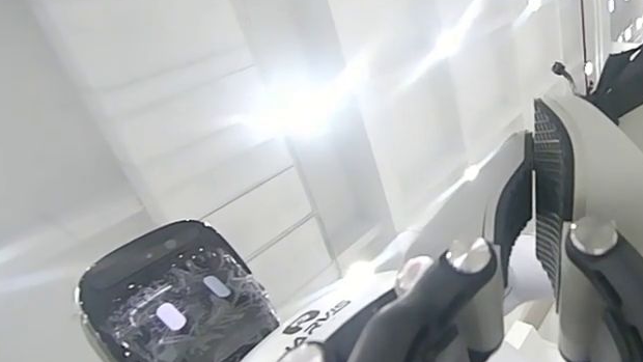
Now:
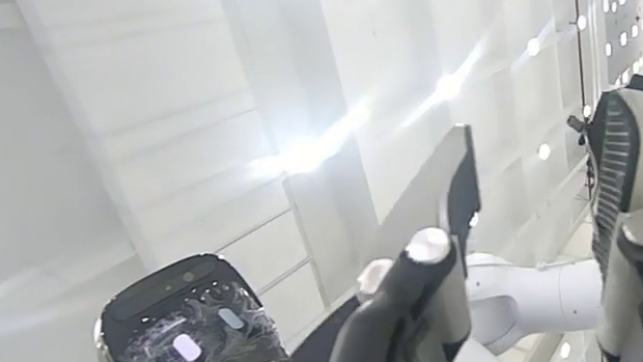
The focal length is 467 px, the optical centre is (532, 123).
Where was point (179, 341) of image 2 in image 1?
[163, 310]
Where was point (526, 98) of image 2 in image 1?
[527, 55]
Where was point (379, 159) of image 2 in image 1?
[380, 117]
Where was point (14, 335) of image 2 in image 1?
[28, 287]
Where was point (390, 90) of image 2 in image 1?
[389, 47]
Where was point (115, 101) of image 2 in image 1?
[109, 57]
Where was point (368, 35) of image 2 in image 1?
out of view
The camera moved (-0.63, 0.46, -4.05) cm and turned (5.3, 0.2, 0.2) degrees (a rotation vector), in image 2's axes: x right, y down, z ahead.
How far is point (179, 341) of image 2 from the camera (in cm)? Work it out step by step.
Same point in image 1: (163, 310)
Lens distortion: small
Corrected for the turn = (163, 310) rotated by (-5.3, -0.2, -0.2) degrees = (145, 364)
Parallax in x = 145 − 179 = -34 px
Pixels from centre = 145 − 532 = -387 px
Depth = (focal length × move right − pixels from centre × move ahead) ÷ parallax = (467 × (-0.63) − (-387) × (-4.05)) ÷ (-34) = (-294.21 − 1567.35) ÷ (-34) = -1861.56 ÷ (-34) = 54.8 cm
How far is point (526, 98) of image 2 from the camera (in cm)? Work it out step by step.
Same point in image 1: (527, 55)
Lens distortion: small
Corrected for the turn = (527, 55) rotated by (-5.3, -0.2, -0.2) degrees = (525, 99)
Parallax in x = 525 − 526 = -1 px, too small to triangulate
Estimated depth ≈ 724.5 cm
